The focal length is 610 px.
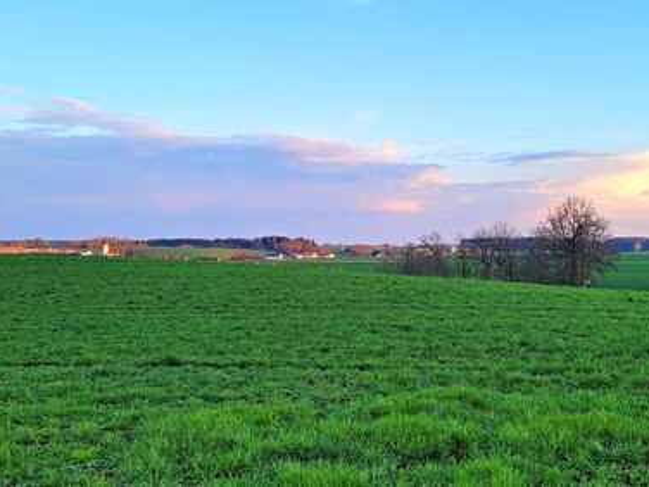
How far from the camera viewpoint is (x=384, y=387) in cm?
981

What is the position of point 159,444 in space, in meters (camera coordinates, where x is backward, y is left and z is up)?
(-6.85, 1.80, -2.22)

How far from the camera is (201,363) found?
12.7 meters

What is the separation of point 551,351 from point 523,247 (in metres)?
62.4

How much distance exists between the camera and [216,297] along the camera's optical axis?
27801 mm

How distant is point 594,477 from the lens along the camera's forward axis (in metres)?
5.65

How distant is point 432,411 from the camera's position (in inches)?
309

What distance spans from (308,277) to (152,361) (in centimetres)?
2716

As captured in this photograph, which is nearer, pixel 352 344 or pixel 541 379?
pixel 541 379

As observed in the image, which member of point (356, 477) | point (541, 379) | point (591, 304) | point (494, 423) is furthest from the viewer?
point (591, 304)

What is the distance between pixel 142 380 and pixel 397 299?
16.8 metres

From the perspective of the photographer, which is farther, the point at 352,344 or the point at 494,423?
the point at 352,344

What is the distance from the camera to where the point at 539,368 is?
36.9ft

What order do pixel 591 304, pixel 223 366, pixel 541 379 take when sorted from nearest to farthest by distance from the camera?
1. pixel 541 379
2. pixel 223 366
3. pixel 591 304

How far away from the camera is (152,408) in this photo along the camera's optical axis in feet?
28.9

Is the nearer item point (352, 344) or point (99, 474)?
point (99, 474)

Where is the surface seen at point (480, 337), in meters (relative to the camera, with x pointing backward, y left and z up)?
(-15.25, -4.00, -2.41)

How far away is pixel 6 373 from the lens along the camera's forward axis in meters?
11.8

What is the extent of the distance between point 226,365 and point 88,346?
4523 millimetres

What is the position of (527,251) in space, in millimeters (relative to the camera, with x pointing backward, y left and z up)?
(-69727, -23854, -938)

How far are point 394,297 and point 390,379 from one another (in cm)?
1675

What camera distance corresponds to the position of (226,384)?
414 inches

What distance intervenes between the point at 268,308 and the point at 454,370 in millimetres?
13396
